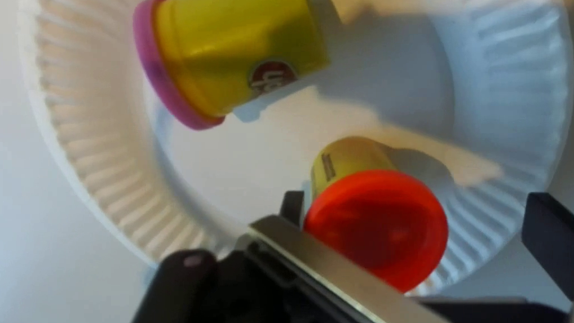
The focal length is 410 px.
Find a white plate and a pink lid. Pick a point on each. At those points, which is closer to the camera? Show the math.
White plate: at (511, 56), depth ≈ 15.2 cm
Pink lid: at (150, 60), depth ≈ 12.8 cm
Comparison: 12.8 < 15.2
Closer to the camera: pink lid
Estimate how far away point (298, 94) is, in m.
0.182
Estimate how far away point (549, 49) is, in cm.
14.5
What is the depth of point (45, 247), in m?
0.252
